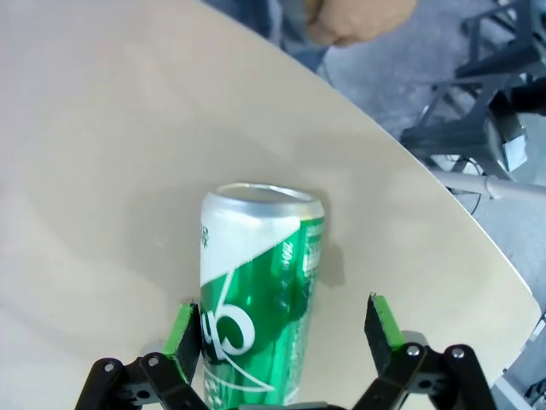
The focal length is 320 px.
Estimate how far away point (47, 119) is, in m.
0.154
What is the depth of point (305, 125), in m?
0.157
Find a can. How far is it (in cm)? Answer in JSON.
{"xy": [260, 228], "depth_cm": 11.4}
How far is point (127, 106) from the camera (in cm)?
15.4
